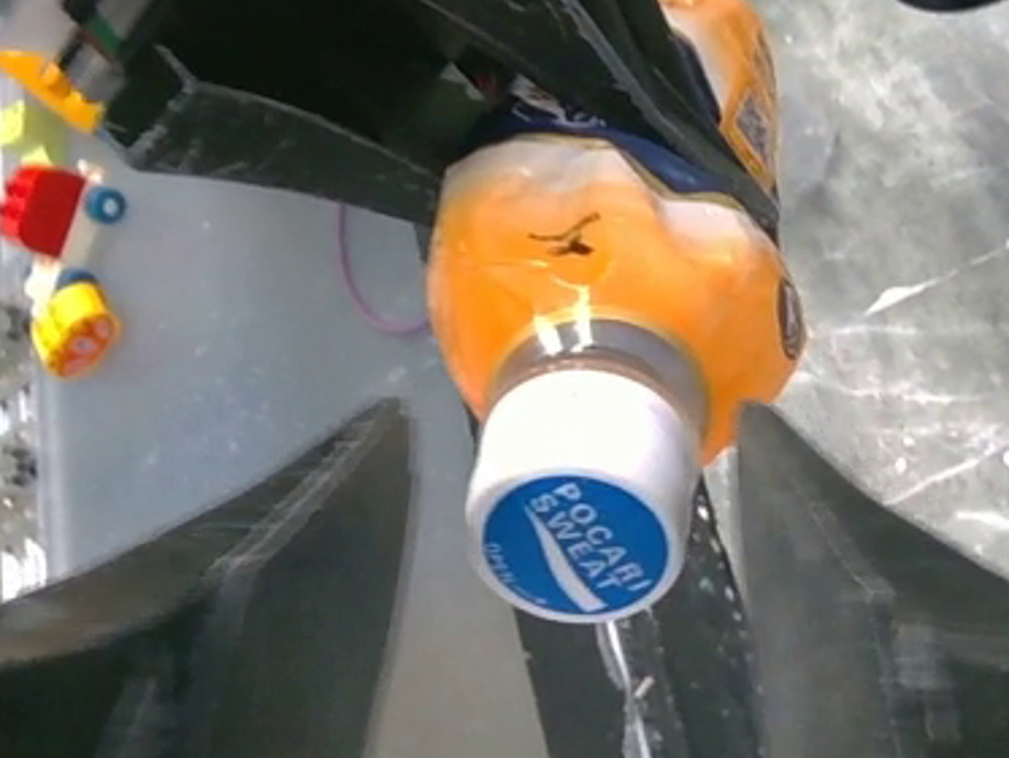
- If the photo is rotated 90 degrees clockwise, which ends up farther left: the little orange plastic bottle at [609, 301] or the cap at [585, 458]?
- The cap
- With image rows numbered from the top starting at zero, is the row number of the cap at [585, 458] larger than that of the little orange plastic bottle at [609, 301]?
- Yes
